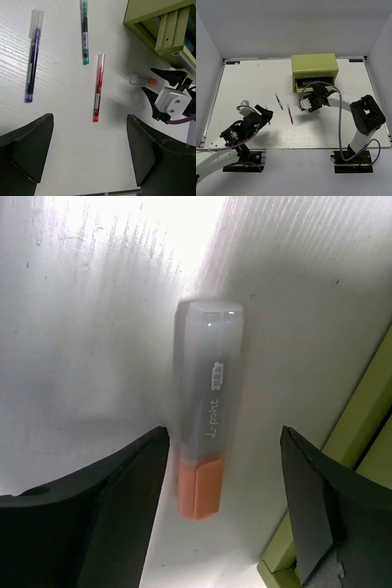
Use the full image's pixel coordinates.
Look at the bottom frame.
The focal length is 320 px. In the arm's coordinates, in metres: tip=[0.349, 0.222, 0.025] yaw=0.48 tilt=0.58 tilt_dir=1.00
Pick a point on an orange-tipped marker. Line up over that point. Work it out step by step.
Orange-tipped marker: at (206, 441)
Going straight down, the gripper lands at: (223, 432)
Offset right in the picture ~ -0.009 m
Offset up in the picture ~ -0.001 m
Picture right, in the arm's axes = (cos(yaw), sin(yaw)) = (cos(0.48), sin(0.48)) = (0.887, 0.462)
Picture up, in the arm's axes = (-sin(yaw), cos(yaw)) = (-0.462, 0.887)
Move = offset right * picture right + offset up * picture up = -0.009 * (0.887, 0.462) + (-0.001) * (-0.462, 0.887) = (-0.008, -0.005) m
Target = tip + move = (0.349, 0.222) + (-0.008, -0.005) = (0.341, 0.217) m
Length of the move = sqrt((-0.008)**2 + (-0.005)**2) = 0.009 m
Lined up to begin with (within 0.02 m)? 0.009 < 0.02, so yes
